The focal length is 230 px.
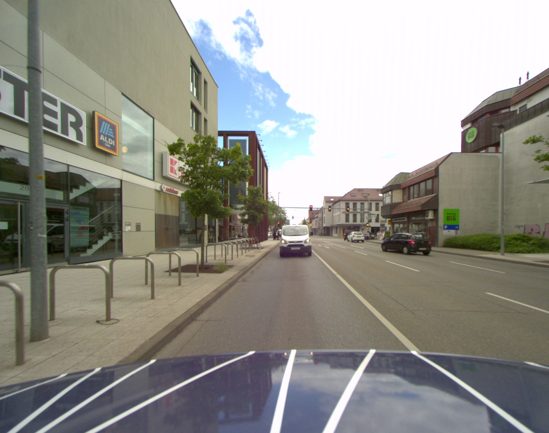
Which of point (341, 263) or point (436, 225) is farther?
point (436, 225)

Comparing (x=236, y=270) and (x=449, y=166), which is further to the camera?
(x=449, y=166)

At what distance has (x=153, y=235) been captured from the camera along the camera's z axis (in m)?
14.2

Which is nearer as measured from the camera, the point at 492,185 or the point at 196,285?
the point at 196,285

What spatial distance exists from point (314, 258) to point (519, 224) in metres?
20.1

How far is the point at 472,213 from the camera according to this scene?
20655mm

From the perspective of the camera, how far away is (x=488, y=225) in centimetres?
2046

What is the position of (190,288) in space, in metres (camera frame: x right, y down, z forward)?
(-2.29, 2.00, 6.55)

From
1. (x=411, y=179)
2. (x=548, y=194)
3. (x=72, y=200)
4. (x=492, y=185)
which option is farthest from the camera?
(x=411, y=179)

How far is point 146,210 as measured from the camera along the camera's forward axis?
45.1 feet

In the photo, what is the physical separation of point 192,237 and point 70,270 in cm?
1808

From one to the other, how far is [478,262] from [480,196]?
1388cm

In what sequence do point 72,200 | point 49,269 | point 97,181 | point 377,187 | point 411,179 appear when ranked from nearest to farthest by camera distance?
1. point 49,269
2. point 72,200
3. point 97,181
4. point 411,179
5. point 377,187

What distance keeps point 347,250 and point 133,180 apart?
1443 centimetres

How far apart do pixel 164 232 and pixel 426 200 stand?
75.1 feet

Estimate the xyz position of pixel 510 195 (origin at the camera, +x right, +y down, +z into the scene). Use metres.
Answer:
(21.57, -1.97, 19.70)

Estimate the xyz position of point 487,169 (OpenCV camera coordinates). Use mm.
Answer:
(20150, -4466, 20743)

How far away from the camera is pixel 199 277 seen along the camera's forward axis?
7911 mm

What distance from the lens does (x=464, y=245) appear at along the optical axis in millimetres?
18223

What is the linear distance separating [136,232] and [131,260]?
1751mm

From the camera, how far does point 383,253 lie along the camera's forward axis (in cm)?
1515

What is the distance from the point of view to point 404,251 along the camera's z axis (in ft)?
48.8

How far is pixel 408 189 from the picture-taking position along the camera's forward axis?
87.7 ft
